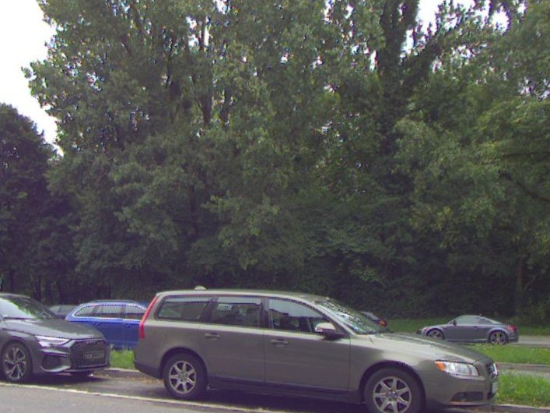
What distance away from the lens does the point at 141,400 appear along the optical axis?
945cm

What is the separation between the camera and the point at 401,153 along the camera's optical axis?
42942 mm

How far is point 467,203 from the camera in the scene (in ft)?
133

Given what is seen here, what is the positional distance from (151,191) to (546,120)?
2671 centimetres

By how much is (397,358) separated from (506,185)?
3546 centimetres

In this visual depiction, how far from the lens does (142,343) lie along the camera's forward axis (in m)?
10.7

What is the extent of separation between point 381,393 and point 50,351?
5.06m

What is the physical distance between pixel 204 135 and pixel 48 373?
1520 inches

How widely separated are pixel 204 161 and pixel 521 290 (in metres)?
20.1

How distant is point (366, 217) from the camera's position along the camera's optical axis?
48.6 metres

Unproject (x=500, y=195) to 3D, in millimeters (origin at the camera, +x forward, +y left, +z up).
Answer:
(44594, -11606, 395)

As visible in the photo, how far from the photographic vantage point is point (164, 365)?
10547 mm

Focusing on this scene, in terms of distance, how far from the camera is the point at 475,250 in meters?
45.5

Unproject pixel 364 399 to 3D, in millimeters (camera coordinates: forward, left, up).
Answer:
(9549, -1060, -2241)

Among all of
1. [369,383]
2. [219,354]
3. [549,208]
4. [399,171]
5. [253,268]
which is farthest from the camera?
[399,171]

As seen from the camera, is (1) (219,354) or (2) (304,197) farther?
(2) (304,197)

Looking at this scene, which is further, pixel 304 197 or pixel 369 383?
pixel 304 197

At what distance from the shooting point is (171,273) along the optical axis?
160ft

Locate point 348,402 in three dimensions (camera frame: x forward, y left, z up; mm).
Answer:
(10195, -926, -2437)

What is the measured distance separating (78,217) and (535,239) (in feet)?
89.4

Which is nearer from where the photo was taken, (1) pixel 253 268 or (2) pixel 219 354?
(2) pixel 219 354

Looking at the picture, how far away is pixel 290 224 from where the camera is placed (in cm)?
4771

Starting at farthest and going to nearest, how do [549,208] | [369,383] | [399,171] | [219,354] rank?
[399,171] → [549,208] → [219,354] → [369,383]
